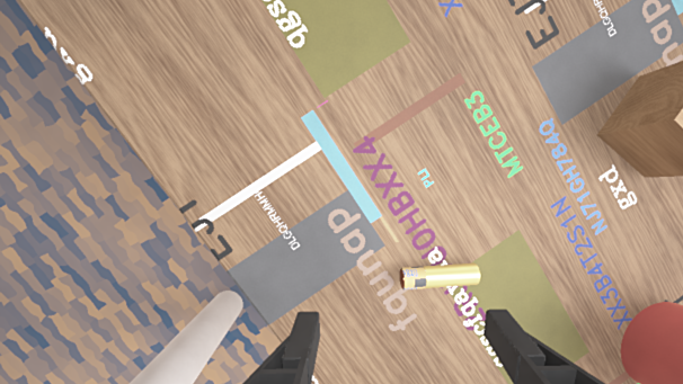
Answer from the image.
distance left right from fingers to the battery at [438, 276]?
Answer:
Something like 0.032m to the right.
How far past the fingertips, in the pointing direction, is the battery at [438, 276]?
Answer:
I'd say 0.062m.
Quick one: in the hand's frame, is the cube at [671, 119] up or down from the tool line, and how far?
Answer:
0.087m up relative to the gripper axis.
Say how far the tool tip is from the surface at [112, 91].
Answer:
I'd put it at 0.203m.
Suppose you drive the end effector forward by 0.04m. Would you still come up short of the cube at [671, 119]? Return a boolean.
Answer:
true
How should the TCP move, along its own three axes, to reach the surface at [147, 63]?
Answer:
The surface at [147, 63] is 0.140m to the left, 0.118m up and 0.079m forward.
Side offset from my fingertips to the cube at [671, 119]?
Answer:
It comes to 0.150m to the right.
